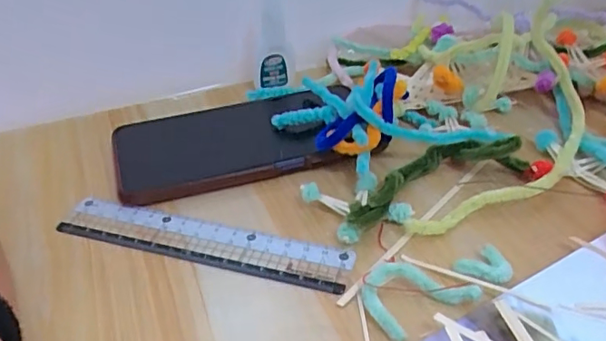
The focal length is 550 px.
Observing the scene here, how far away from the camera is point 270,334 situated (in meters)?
0.241

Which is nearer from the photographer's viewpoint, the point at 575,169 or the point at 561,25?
the point at 575,169

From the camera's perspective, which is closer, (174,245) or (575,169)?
(174,245)

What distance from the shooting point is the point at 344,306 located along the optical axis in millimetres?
250

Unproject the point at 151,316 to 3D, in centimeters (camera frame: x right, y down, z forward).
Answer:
(-6.9, 6.7, 25.0)

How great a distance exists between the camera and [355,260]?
0.889ft

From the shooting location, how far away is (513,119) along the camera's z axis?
37.7cm

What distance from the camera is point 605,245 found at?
0.877 feet

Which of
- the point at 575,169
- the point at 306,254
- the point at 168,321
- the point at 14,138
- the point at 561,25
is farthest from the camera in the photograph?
the point at 561,25

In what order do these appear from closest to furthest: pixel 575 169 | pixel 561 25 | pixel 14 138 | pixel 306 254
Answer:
pixel 306 254, pixel 575 169, pixel 14 138, pixel 561 25

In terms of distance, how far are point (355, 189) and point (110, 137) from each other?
0.558ft

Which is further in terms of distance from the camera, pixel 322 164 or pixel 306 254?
pixel 322 164

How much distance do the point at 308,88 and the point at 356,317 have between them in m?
0.190

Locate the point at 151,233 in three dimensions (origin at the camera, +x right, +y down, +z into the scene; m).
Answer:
(-0.079, 0.033, 0.289)

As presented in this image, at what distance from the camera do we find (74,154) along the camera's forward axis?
0.353 meters

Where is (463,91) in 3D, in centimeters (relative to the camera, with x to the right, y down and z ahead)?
(10.9, -5.4, 37.3)

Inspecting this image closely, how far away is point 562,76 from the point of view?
0.363 m

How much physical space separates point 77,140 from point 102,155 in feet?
0.093

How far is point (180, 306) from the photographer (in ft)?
0.837

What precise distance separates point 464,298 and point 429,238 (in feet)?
0.146

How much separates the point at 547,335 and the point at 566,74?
0.205 m

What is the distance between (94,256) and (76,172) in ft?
0.260

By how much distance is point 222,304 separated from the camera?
25.7 centimetres
